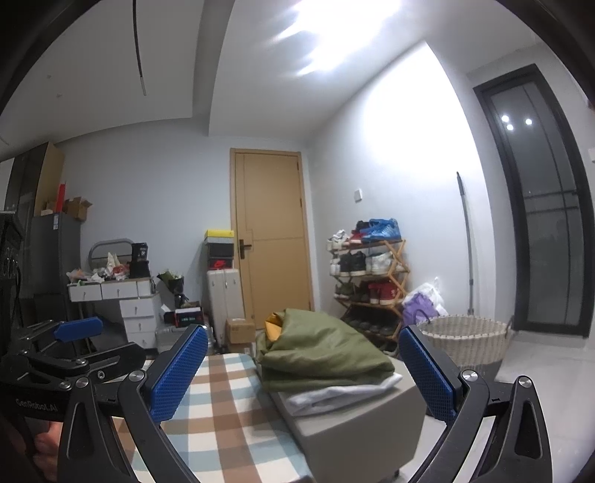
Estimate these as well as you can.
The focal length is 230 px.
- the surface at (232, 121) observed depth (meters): 2.44
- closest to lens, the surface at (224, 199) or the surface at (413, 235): surface at (413, 235)
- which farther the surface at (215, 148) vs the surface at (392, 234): surface at (215, 148)
